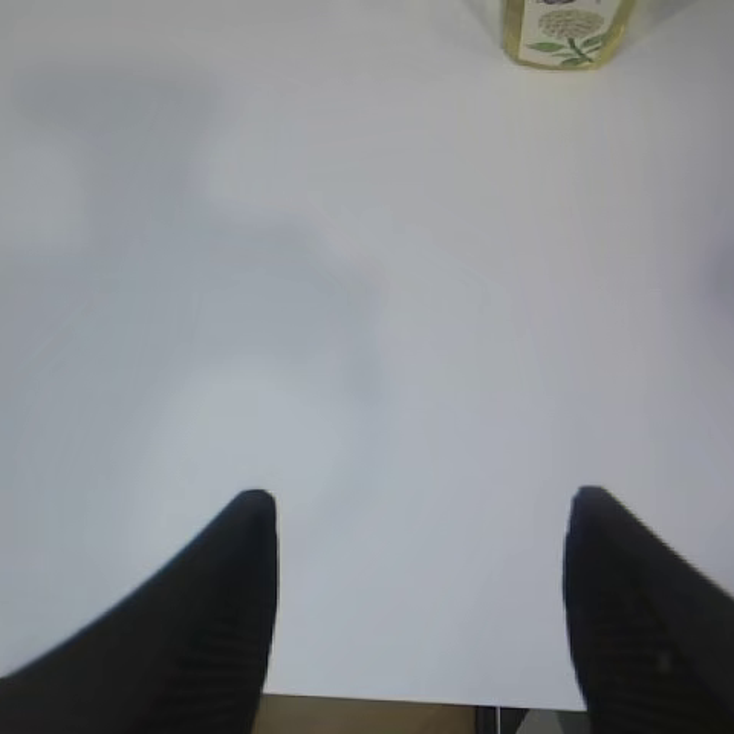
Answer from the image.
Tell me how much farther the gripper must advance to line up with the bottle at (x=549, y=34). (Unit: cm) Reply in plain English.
Depth-wise, along the approach, the bottle at (x=549, y=34) lies in front of the fingers by 27.9 centimetres.
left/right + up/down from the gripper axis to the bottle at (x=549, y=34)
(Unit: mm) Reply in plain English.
The in-plane displacement from the gripper axis to the bottle at (x=549, y=34) amounts to 63 millimetres to the right and 81 millimetres up.
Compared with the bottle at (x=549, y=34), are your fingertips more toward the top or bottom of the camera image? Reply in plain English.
The fingertips are nearer the bottom of the camera image than the bottle at (x=549, y=34).
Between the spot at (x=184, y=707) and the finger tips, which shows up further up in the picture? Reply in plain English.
The finger tips are further up in the picture.
